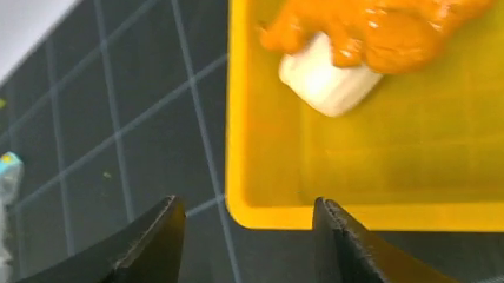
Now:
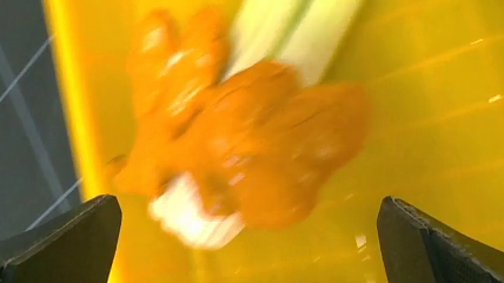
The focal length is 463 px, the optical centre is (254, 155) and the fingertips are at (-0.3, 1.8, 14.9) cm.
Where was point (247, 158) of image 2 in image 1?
[386, 9]
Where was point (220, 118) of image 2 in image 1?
out of view
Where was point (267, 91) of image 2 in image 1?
out of view
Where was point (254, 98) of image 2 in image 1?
out of view
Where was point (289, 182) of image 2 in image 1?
[421, 25]
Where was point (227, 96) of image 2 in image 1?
out of view
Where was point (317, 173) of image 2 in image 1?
[449, 18]
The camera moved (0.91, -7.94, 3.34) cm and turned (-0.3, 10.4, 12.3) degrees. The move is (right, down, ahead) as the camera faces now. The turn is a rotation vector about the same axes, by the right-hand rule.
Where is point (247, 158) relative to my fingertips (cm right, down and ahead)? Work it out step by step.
In image 1: (386, 9)
Lens distortion: small
With the camera's turn undone = (386, 9) rotated by (0.3, -10.4, -12.3) degrees = (266, -5)
Shift in y = -5 − 158 = -163 px
Pixels from centre = -5 − 155 = -160 px
Depth = (focal length × move down − pixels from centre × move ahead) / shift = (463 × (-7.94) − (-160) × 3.34) / (-163) = (-3676.22 − (-534.4)) / (-163) = -3141.82 / (-163) = 19.3 cm
Right of the camera = (x − centre x) × depth / focal length = (247 − 254) × 19.3 / 463 = -0.3 cm
Down from the camera = (y − centre y) × depth / focal length = (158 − 155) × 19.3 / 463 = 0.1 cm
Offset = (right, down, depth) − fingertips = (-0.3, 0.1, 19.3) − (-0.3, 1.8, 14.9) = (0.0, -1.7, 4.4) cm
Between the fingers? no
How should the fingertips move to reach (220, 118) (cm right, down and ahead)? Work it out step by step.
In image 1: out of view, so can't triangulate
Estimated depth ≈ 19.6 cm
Right of the camera = (x − centre x) × depth / focal length = (220 − 254) × 19.6 / 463 = -1.4 cm
Down from the camera = (y − centre y) × depth / focal length = (118 − 155) × 19.6 / 463 = -1.6 cm
Offset = (right, down, depth) − fingertips = (-1.4, -1.6, 19.6) − (-0.3, 1.8, 14.9) = (-1.1, -3.4, 4.7) cm
Between the fingers? no
